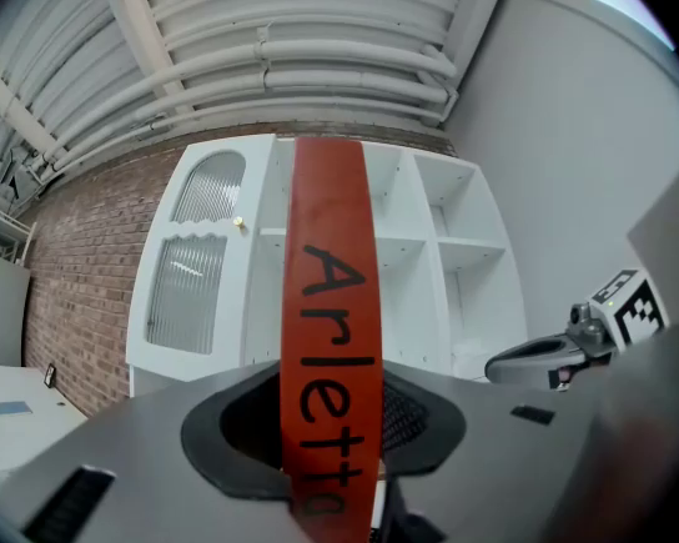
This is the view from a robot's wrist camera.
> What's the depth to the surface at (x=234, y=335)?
29.9 cm.
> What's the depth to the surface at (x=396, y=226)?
60.6 cm.
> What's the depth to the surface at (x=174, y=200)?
36.8 cm.
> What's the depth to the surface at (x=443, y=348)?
36.1 cm.
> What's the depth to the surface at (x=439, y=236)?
75.3 cm.
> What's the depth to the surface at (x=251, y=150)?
43.4 cm.
